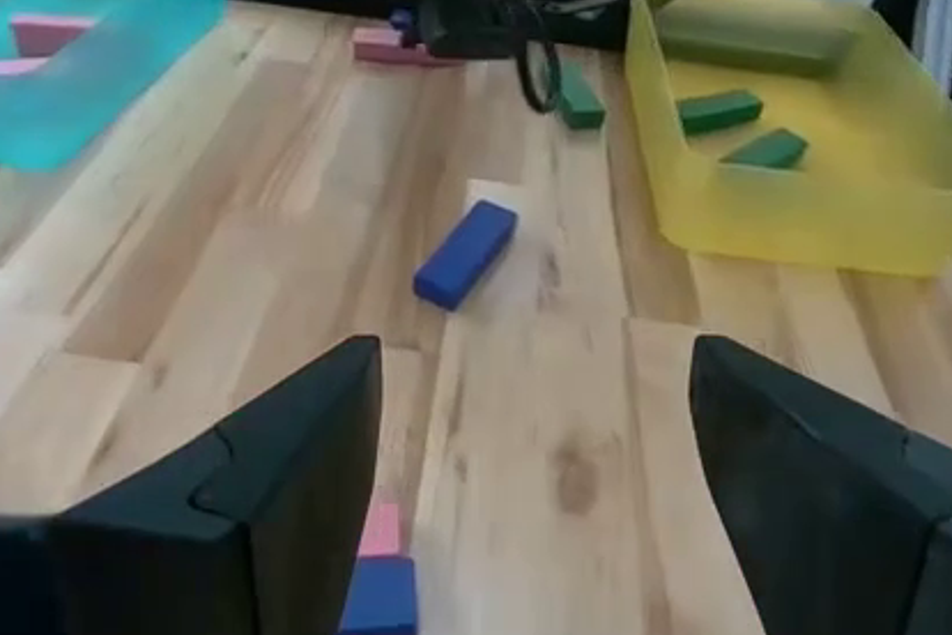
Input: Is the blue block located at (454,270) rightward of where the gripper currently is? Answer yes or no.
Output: no
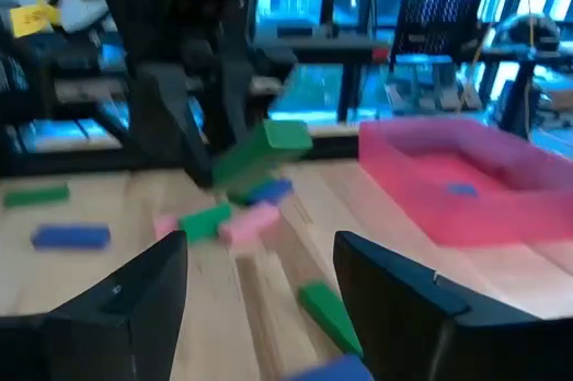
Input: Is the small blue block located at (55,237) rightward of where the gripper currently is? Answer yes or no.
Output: no
